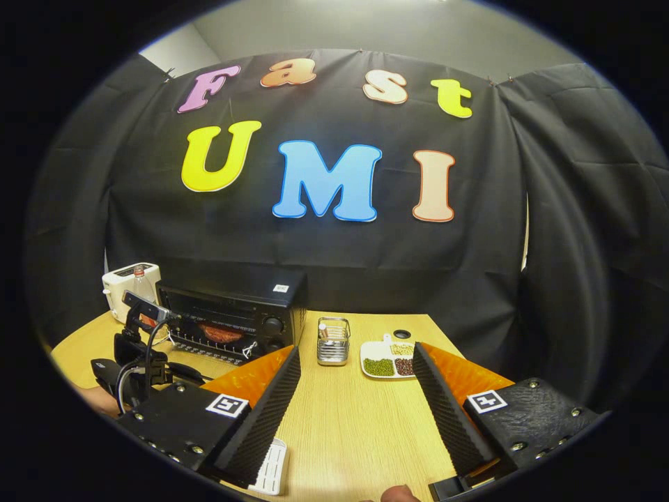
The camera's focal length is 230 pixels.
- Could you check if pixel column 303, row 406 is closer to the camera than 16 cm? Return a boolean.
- false
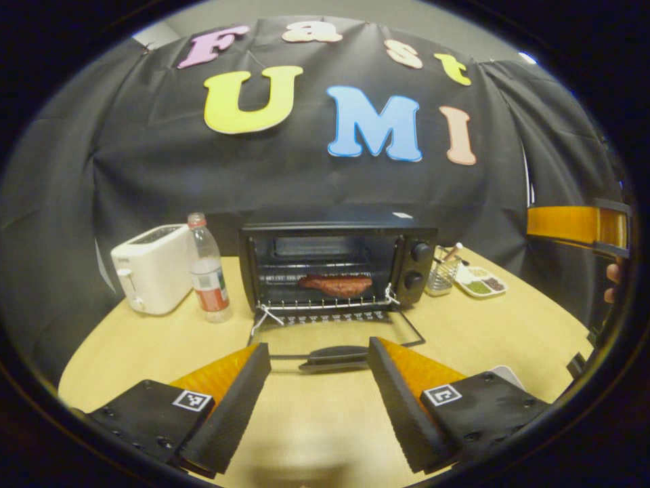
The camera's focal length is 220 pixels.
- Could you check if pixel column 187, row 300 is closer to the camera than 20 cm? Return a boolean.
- false
